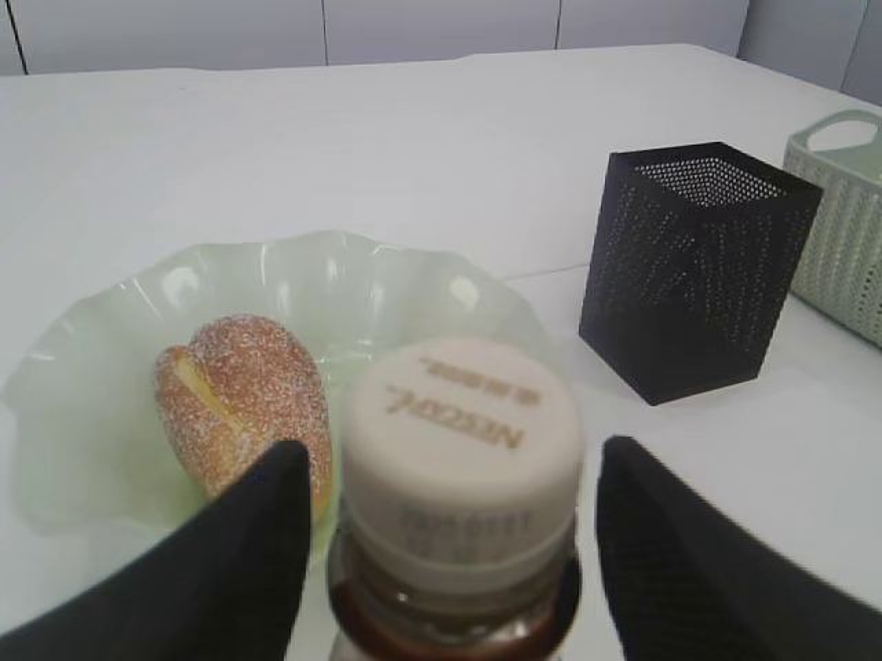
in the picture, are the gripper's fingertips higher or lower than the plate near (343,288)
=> lower
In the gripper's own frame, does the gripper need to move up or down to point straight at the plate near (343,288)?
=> down
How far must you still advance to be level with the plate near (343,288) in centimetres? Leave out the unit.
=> 24.4
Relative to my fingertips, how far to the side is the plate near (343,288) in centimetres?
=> 5.7 left
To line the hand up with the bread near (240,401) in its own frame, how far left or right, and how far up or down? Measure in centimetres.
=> 7.7 left; 4.8 down
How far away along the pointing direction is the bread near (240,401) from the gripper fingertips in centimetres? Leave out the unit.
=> 11.8
